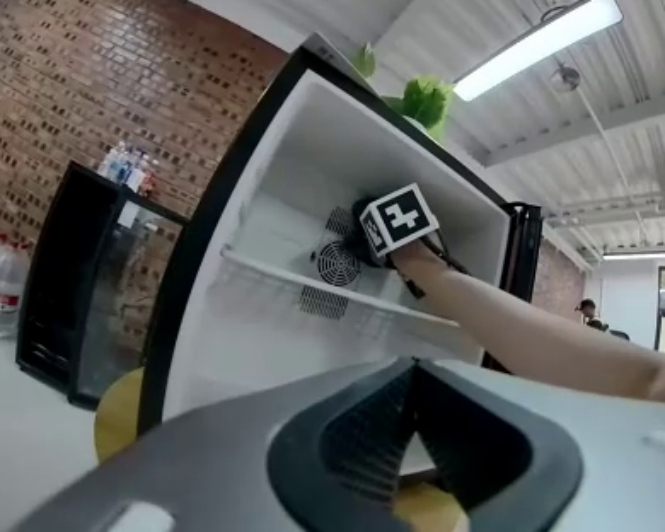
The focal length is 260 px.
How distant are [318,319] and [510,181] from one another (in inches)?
129.98

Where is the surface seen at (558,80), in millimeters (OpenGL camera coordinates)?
(1312, 1153, -929)

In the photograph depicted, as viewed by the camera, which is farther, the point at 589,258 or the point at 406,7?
the point at 589,258

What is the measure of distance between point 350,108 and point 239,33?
87.83 inches

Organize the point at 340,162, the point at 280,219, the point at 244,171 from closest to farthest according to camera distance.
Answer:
the point at 244,171 → the point at 340,162 → the point at 280,219

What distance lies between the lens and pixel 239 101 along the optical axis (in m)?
1.649

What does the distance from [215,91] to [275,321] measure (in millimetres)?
1880

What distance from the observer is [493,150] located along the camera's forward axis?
2.344 m

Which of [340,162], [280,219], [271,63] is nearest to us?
[340,162]

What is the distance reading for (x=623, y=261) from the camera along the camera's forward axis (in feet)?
8.151

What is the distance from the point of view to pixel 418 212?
0.293 meters

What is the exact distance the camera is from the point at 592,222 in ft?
7.444

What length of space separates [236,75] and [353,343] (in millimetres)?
2026

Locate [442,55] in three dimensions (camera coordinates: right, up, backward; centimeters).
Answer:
(77.2, 169.7, -153.1)

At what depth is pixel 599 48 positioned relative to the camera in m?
0.738

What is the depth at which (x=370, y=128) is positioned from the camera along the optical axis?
0.278 meters

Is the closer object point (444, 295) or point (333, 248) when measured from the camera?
point (444, 295)

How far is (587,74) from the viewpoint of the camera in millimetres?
957

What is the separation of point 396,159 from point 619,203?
374.7 cm

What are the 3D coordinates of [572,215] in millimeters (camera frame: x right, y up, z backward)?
(3259, 647, -2510)

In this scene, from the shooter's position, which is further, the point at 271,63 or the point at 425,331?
the point at 271,63

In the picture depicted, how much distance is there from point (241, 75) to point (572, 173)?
343.2cm

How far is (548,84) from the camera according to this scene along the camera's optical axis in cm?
125.7
